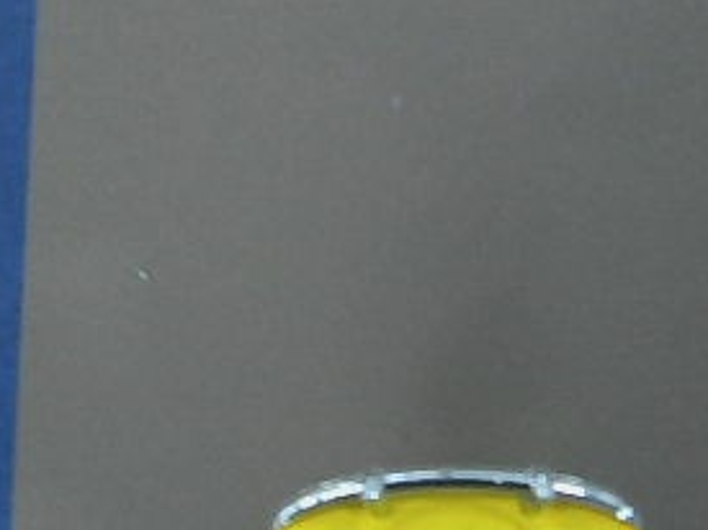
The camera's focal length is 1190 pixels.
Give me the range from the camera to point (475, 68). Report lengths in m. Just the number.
0.186
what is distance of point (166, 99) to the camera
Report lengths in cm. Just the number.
18.5
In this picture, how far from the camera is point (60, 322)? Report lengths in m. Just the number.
0.184
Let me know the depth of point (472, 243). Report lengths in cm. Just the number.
18.6
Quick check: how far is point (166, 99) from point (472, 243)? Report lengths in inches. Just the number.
2.1
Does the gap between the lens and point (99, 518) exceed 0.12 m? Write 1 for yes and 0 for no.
1
